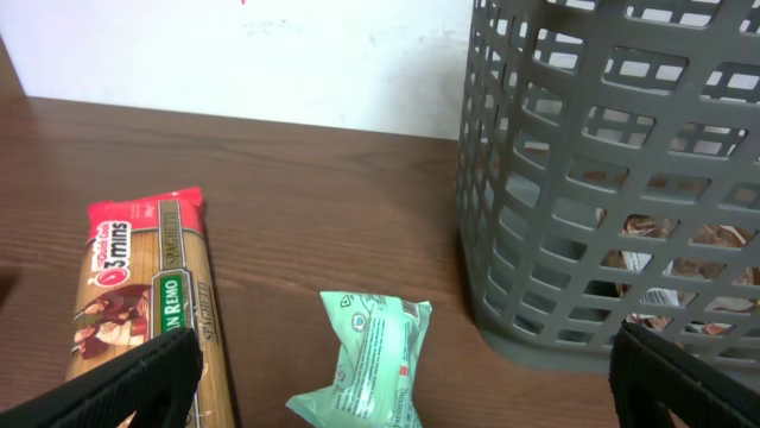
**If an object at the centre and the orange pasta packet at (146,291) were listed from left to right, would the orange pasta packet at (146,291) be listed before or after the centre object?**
Before.

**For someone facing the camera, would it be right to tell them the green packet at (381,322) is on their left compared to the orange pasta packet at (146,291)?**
Yes.

